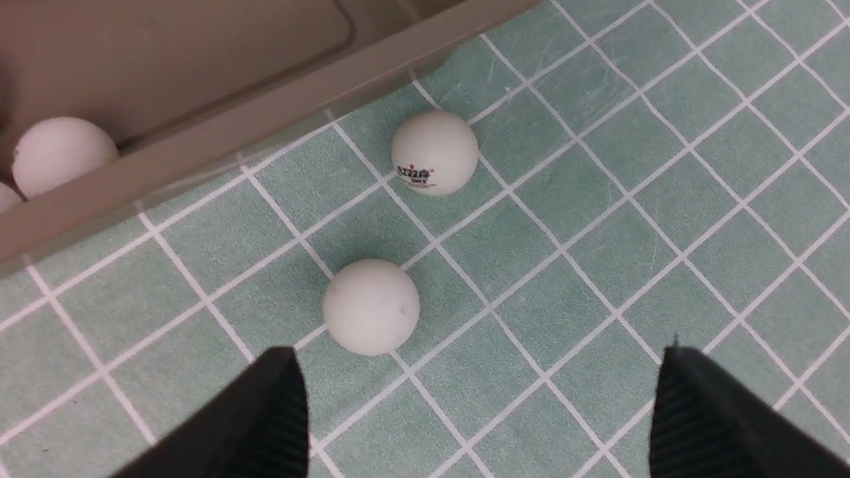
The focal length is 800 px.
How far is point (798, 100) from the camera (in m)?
0.446
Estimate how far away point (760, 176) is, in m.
0.419
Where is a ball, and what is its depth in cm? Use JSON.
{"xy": [369, 307], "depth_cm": 31.2}
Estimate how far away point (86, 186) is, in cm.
24.8
